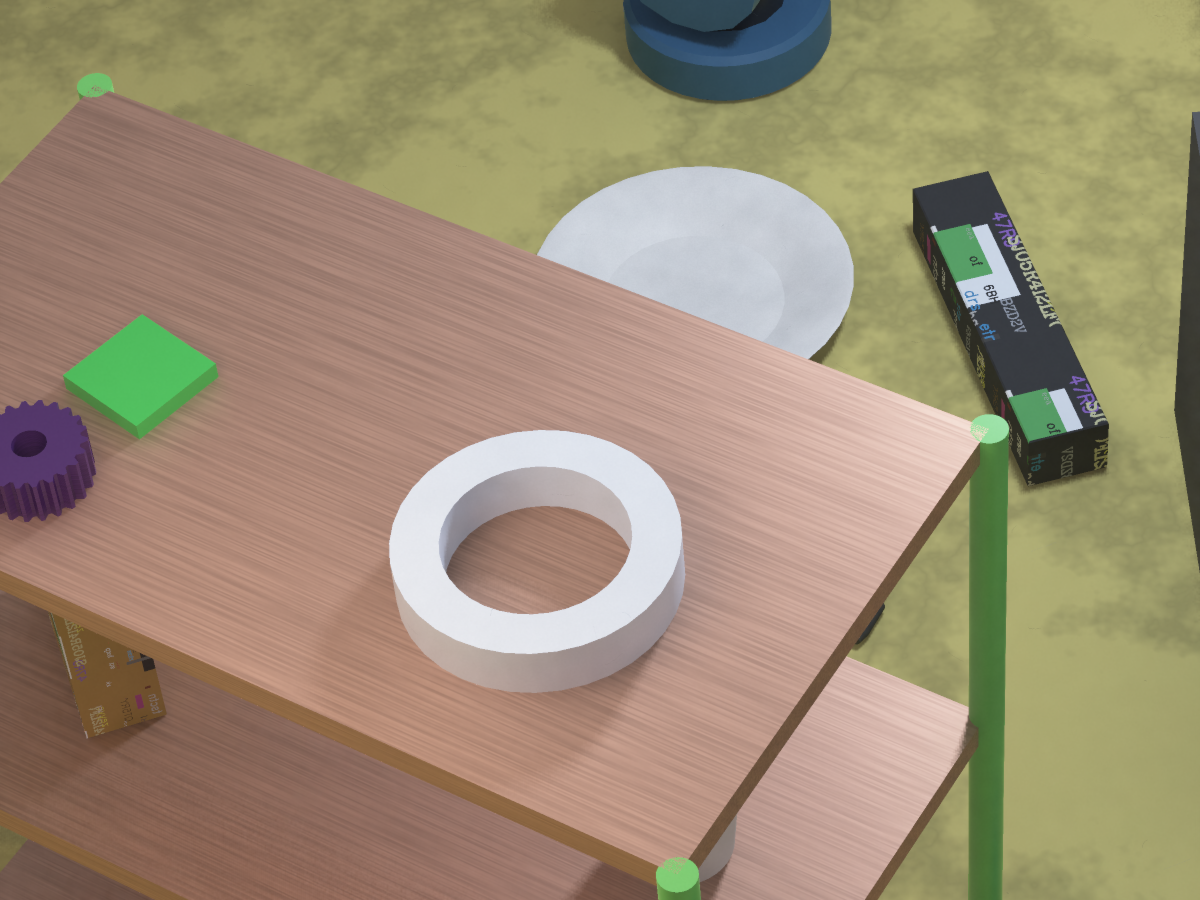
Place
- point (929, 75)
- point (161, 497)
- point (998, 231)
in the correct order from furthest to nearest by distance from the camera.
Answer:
point (929, 75), point (998, 231), point (161, 497)

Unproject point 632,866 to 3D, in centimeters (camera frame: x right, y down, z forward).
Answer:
(1.2, 15.6, 145.8)

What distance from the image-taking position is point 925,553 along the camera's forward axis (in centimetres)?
204.9

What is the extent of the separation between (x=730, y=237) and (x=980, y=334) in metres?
0.178

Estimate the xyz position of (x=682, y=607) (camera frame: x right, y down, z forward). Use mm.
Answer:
(32, 62, 1530)

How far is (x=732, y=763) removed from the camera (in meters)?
1.477

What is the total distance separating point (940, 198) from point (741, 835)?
589mm

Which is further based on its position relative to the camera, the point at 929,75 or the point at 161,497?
the point at 929,75

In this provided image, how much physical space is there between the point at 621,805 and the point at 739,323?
2.389ft

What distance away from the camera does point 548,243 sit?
219.1 centimetres

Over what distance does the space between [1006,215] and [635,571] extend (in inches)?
27.71

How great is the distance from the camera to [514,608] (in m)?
1.535

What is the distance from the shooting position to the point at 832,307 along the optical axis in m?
2.147

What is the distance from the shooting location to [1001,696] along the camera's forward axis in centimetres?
170.3

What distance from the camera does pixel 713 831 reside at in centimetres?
146.3

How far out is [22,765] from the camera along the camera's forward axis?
5.706 feet

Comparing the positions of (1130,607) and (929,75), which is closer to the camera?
(1130,607)
